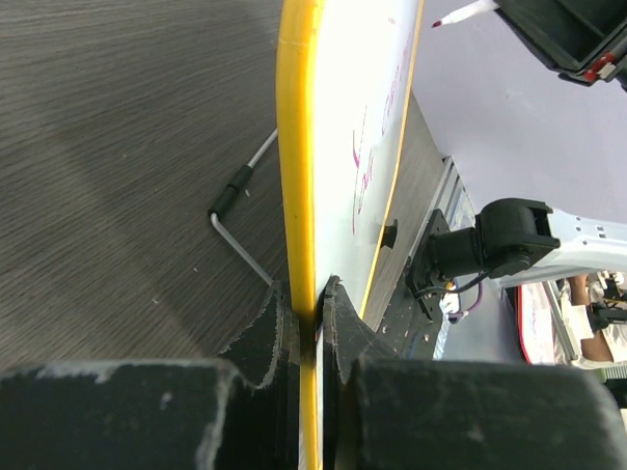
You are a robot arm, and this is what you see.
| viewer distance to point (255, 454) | 49 mm. |
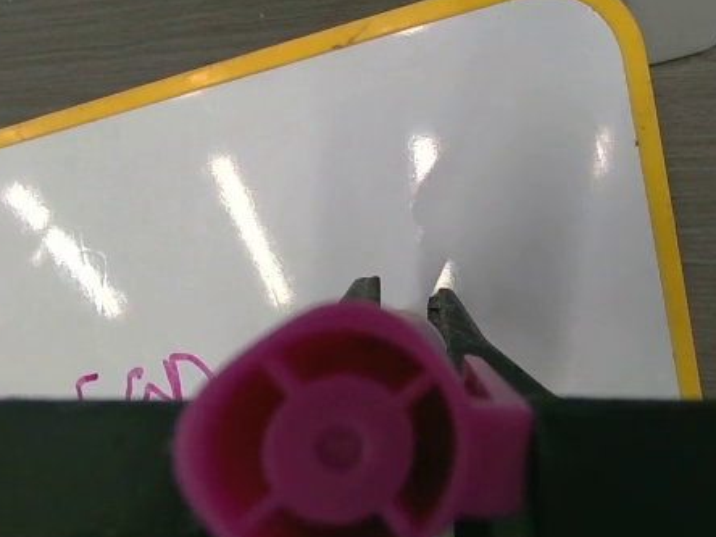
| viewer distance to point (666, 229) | 159 mm. |
